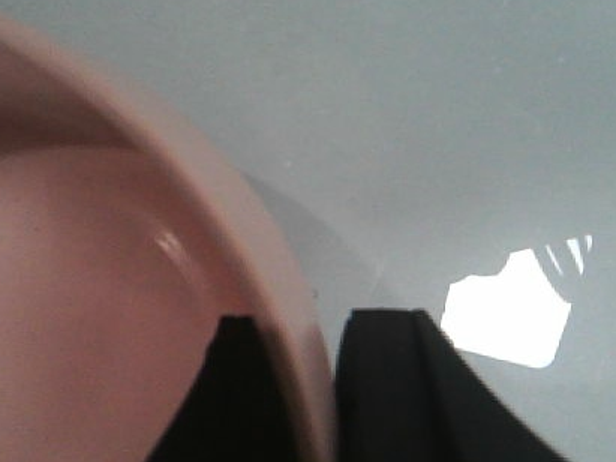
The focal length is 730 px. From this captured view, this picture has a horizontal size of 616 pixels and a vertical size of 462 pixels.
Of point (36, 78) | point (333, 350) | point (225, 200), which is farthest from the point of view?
point (333, 350)

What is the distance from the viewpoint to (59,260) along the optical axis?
152 millimetres

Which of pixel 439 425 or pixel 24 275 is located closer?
pixel 439 425

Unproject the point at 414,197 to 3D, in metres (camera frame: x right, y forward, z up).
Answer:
(0.022, 0.154, 0.007)

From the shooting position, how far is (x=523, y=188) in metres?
0.149

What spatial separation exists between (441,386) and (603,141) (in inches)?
3.06

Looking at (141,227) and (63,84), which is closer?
(63,84)

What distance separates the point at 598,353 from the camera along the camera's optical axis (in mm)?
157

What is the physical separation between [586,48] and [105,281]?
0.106 m

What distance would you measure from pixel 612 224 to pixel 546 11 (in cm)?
4.5

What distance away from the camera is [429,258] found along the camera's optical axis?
0.158 meters

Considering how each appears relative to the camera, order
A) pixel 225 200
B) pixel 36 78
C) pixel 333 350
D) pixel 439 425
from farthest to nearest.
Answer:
pixel 333 350, pixel 225 200, pixel 36 78, pixel 439 425

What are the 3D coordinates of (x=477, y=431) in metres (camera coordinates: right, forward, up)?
(0.018, 0.081, -0.021)

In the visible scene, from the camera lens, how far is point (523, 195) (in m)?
0.150

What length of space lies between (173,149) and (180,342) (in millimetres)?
41

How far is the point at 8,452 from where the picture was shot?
0.158 metres

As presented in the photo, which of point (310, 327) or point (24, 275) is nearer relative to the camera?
point (310, 327)

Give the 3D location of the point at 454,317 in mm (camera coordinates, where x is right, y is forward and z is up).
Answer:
(32, 160, -18)

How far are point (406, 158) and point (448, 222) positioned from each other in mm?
16

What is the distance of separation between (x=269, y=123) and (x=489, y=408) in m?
0.086

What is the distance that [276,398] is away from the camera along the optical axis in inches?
3.79

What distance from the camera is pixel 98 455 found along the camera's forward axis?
0.158 m

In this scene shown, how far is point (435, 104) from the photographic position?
147 mm
